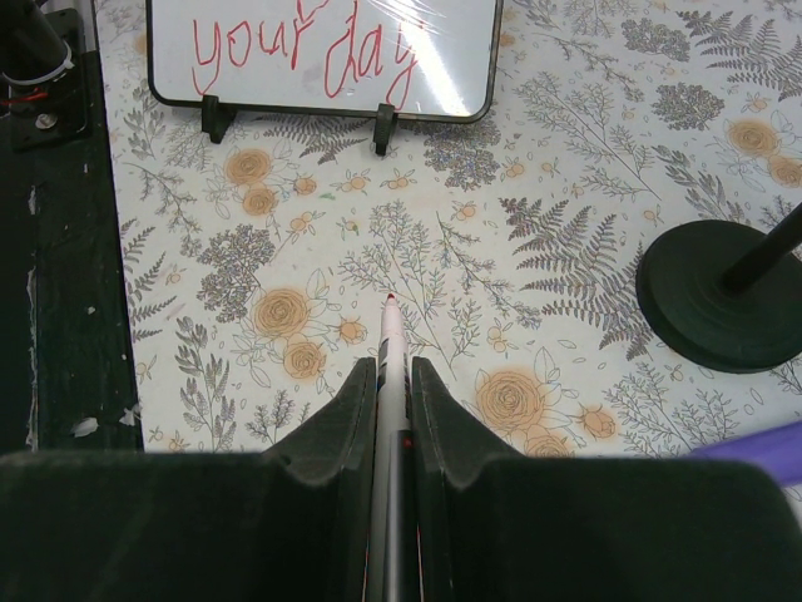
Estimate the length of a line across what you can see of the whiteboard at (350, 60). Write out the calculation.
True span ≈ 29.4 cm
Edges: (149, 60), (494, 60)
Span in the image = 494 − 149 = 345 px
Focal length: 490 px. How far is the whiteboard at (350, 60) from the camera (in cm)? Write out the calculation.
Depth = focal length × true span / span in the image = 490 × 29.4 / 345 = 41.8 cm
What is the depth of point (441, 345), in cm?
33.8
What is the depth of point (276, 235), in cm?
38.7
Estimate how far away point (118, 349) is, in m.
0.35
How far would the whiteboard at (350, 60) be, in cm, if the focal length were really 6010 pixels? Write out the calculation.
Depth = focal length × true span / span in the image = 6010 × 29.4 / 345 = 512.2 cm
